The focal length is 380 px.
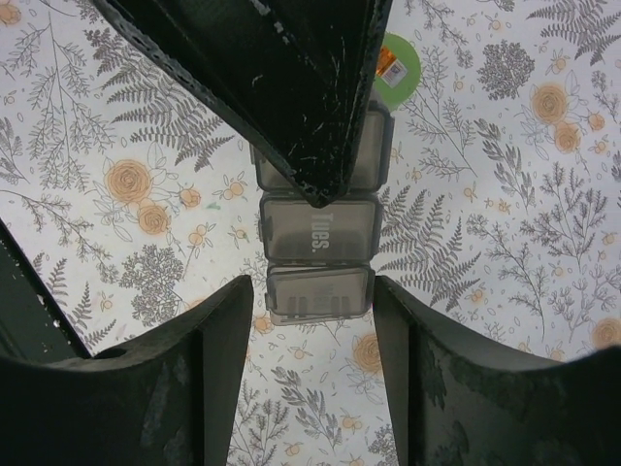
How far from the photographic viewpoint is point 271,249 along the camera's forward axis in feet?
0.435

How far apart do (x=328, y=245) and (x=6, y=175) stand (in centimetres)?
35.4

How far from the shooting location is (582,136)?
1.310ft

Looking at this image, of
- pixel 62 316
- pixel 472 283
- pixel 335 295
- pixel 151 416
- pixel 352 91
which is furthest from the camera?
pixel 472 283

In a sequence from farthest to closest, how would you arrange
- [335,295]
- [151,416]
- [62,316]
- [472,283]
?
1. [472,283]
2. [62,316]
3. [335,295]
4. [151,416]

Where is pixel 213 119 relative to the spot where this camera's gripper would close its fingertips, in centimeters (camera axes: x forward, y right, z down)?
(20.6, -9.2, -12.9)

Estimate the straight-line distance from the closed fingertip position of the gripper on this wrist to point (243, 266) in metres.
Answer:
0.227

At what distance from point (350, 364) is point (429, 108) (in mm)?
269

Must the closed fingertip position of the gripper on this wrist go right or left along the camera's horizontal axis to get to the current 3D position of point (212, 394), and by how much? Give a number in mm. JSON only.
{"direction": "left", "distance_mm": 24}

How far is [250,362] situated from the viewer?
0.373 metres

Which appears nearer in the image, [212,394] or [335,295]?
[212,394]

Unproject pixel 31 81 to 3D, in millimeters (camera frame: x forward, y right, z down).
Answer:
(335, -252, -139)

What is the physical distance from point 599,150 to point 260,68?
1.477 feet

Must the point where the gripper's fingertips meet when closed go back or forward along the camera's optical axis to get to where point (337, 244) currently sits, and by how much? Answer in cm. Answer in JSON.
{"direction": "back", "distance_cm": 1.9}

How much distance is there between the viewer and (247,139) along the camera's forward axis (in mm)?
98

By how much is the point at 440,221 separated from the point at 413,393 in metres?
0.319

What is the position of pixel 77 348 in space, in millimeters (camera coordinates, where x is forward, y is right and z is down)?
(353, -223, 104)

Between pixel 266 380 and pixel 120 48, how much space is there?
1.116ft

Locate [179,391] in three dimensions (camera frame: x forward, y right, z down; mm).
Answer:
(73, -26, 30)

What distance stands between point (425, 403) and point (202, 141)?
32.8 cm

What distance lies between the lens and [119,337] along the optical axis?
0.357 meters

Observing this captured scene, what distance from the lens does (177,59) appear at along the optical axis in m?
0.078

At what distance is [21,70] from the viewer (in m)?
0.333

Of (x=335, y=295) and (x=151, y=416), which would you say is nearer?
(x=151, y=416)

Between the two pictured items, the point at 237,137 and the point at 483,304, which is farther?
the point at 483,304

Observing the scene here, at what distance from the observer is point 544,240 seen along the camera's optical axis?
0.401m

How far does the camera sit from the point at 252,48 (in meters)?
0.085
